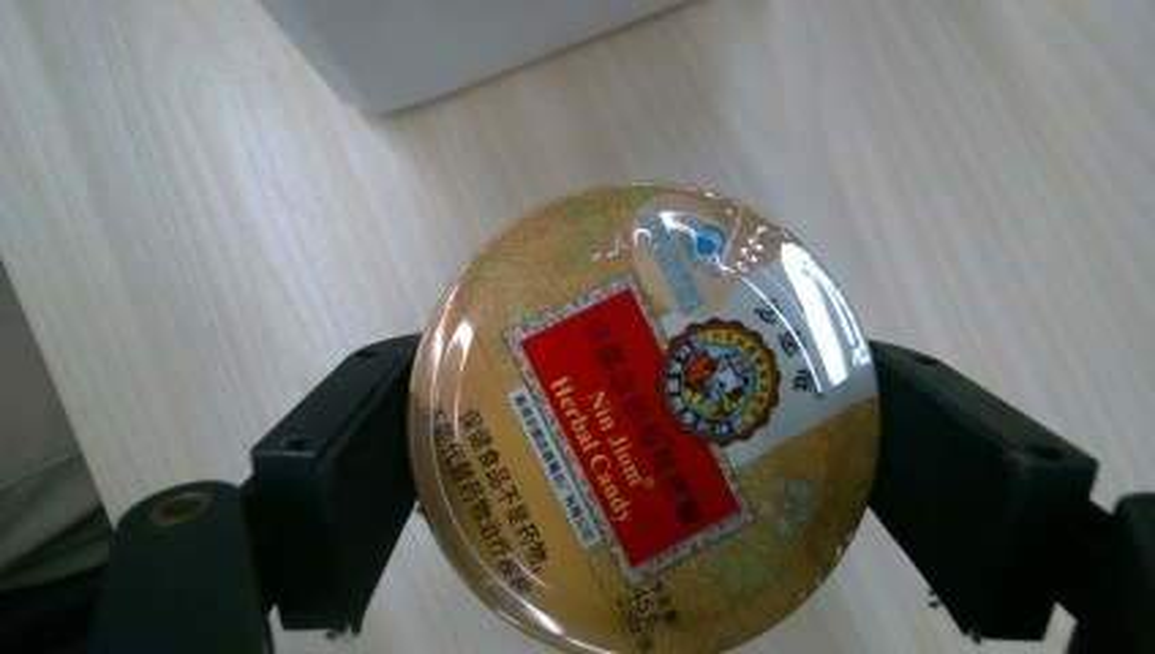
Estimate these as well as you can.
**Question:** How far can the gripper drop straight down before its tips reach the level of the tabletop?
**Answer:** The drop is 0.079 m.

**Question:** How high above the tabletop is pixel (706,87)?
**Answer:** Its height is 0.000 m.

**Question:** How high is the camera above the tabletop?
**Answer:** It's 0.191 m up.

